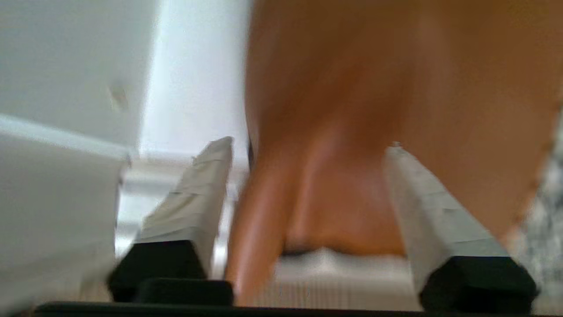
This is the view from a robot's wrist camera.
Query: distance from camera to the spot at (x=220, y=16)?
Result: Close to 10.8 inches.
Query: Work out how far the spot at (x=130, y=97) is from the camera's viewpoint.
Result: Close to 9.2 inches.
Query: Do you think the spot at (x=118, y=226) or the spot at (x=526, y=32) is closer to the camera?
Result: That's the spot at (x=526, y=32).
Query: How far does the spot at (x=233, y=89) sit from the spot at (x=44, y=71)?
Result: Roughly 5.9 inches.
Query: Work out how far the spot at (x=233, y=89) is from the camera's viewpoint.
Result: 10.9 inches, roughly.
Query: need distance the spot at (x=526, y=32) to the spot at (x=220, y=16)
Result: It's about 9.4 inches.
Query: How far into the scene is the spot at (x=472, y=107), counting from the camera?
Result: Depth: 6.4 inches.
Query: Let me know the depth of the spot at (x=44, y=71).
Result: Around 6.0 inches.
